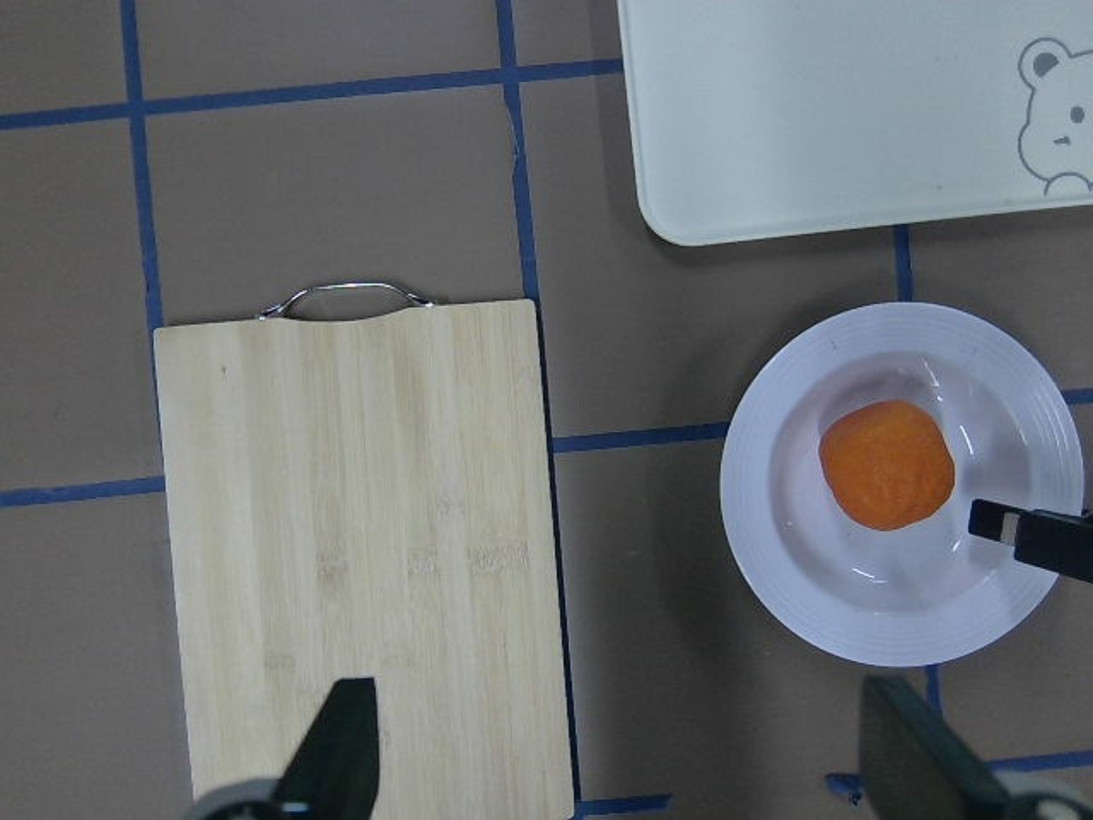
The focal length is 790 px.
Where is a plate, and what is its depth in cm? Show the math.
Position in the image: (924, 593)
Edge pixels: (836, 655), (962, 313)
Size in pixels = √((962 − 836)² + (655 − 313)²) = 364 px
True size ≈ 22.2 cm
Distance from the camera = focal length × true size ÷ size in pixels = 790 × 22.2 ÷ 364 = 48.2 cm
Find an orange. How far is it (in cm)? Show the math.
Position in the image: (885, 460)
Edge pixels: (863, 407), (911, 524)
Size in pixels = √((911 − 863)² + (524 − 407)²) = 126 px
True size ≈ 7.3 cm
Distance from the camera = focal length × true size ÷ size in pixels = 790 × 7.3 ÷ 126 = 45.8 cm
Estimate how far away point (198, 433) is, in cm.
50.5
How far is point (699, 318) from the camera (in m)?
0.514
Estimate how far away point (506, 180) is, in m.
0.512
